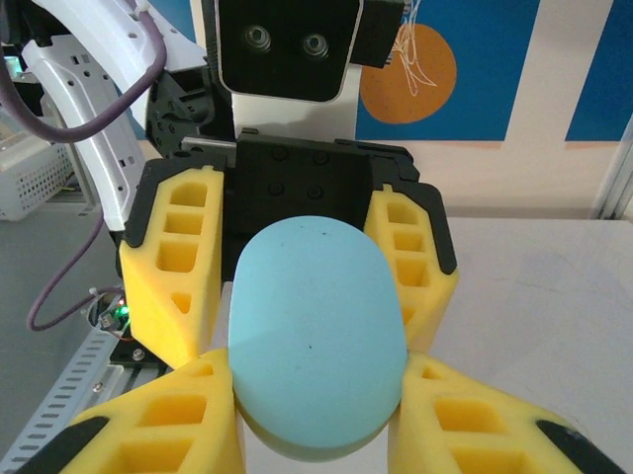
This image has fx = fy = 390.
**Of the spot at (318, 91) and the spot at (570, 153), which lies nearer to the camera?**
the spot at (318, 91)

**Of the spot at (34, 162) and the spot at (76, 343), which lies nearer to the camera?**
the spot at (76, 343)

**Of the spot at (589, 363) and the spot at (581, 313), which lies nearer to the camera?**
the spot at (589, 363)

**For this image, is the spot at (610, 439) less than 64 cm away from the camera? (yes/no)**
yes

